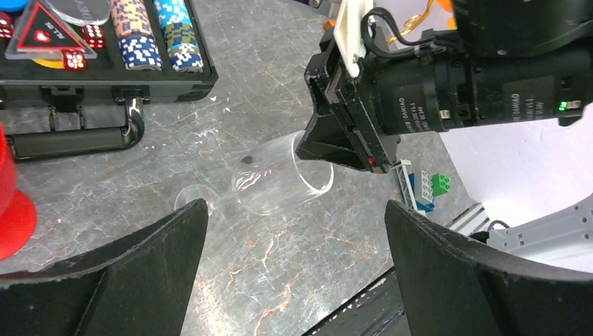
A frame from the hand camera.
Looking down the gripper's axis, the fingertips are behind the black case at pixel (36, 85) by 0.157 meters.
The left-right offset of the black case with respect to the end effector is 0.243 meters to the left.
